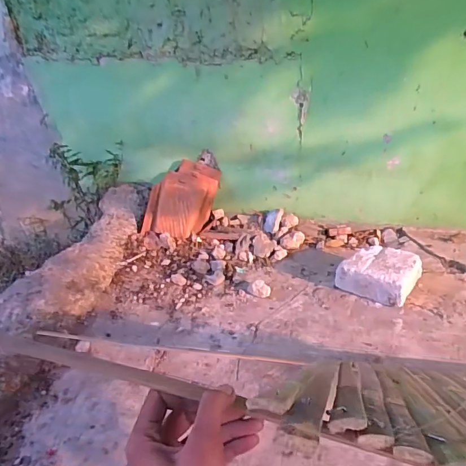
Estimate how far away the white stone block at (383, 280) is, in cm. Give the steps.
Opposite edges: (334, 276), (421, 276)
Real size ≈ 28.8 cm
Size in pixels = 421 − 334 = 87 px
Focal length ≈ 430 px
Distance from the camera = focal length × real size / size in pixels = 430 × 28.8 / 87 = 142.3 cm
